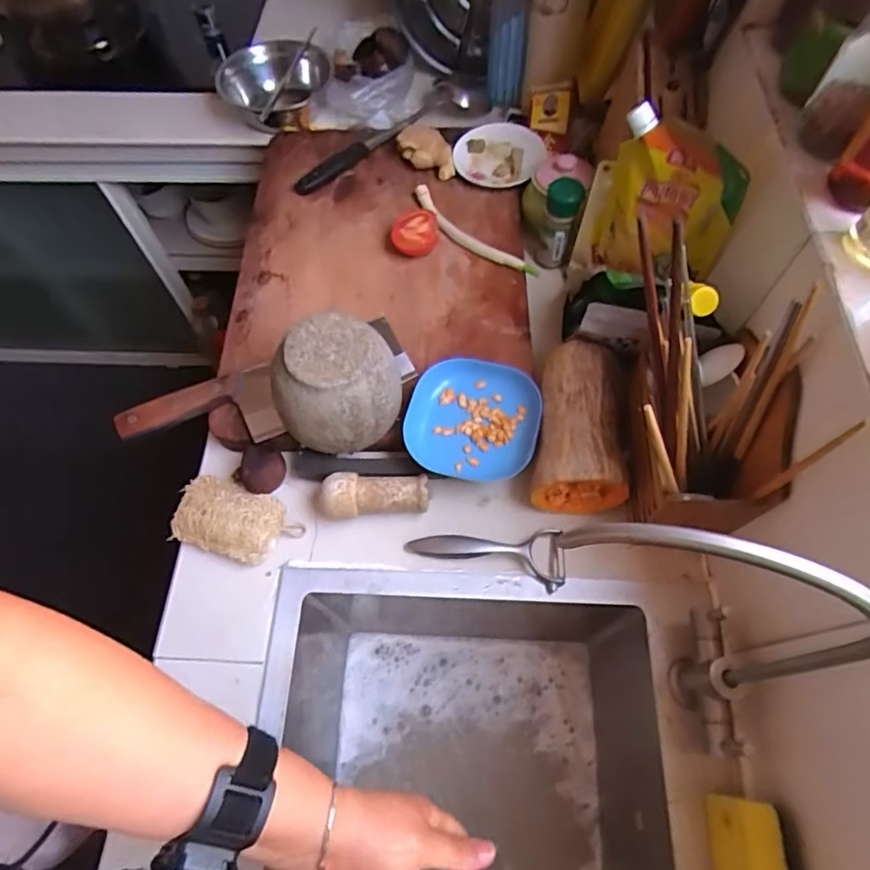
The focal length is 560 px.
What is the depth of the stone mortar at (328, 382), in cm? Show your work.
Edge pixels: (334, 311), (334, 454)
Real size ≈ 13.8 cm
Size in the image = 454 − 311 = 143 px
Distance from the camera = focal length × real size ÷ size in the image = 560 × 13.8 ÷ 143 = 54.0 cm
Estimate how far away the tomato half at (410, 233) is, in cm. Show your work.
Edge pixels: (416, 209), (416, 258)
Real size ≈ 5.9 cm
Size in the image = 258 − 209 = 49 px
Distance from the camera = focal length × real size ÷ size in the image = 560 × 5.9 ÷ 49 = 67.4 cm
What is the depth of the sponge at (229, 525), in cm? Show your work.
Edge pixels: (182, 492), (303, 535)
Real size ≈ 12.8 cm
Size in the image = √((303 − 182)² + (535 − 492)²) = 128 px
Distance from the camera = focal length × real size ÷ size in the image = 560 × 12.8 ÷ 128 = 56.0 cm
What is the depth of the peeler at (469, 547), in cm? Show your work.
Edge pixels: (406, 552), (560, 544)
Real size ≈ 14.7 cm
Size in the image = √((560 − 406)² + (552 − 544)²) = 154 px
Distance from the camera = focal length × real size ÷ size in the image = 560 × 14.7 ÷ 154 = 53.5 cm
